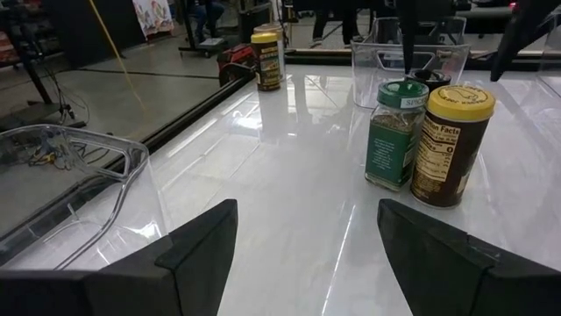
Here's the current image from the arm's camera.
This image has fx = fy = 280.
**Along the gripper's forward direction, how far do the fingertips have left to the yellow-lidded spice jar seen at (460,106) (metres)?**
0.128 metres.

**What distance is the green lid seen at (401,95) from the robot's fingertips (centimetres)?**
18.6 centimetres away.

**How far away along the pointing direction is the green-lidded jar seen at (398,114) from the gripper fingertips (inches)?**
Approx. 6.4 inches.

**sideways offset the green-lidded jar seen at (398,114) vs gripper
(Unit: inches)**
Roughly 3.7 inches to the right for the green-lidded jar seen at (398,114).

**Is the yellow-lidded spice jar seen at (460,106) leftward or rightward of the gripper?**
Looks like right.

